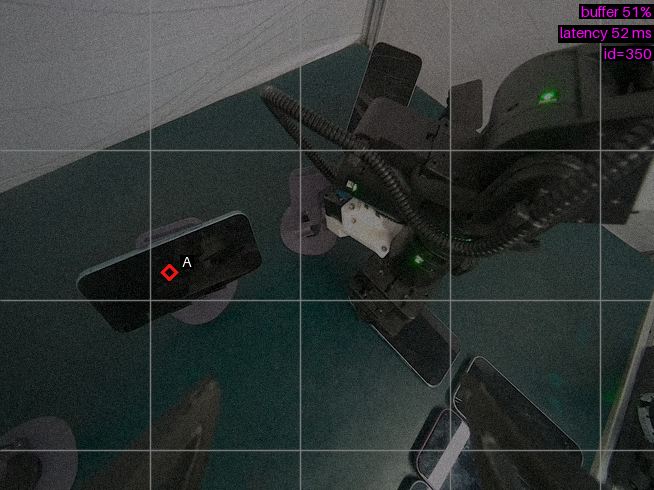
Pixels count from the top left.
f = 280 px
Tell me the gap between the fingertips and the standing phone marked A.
23.2cm

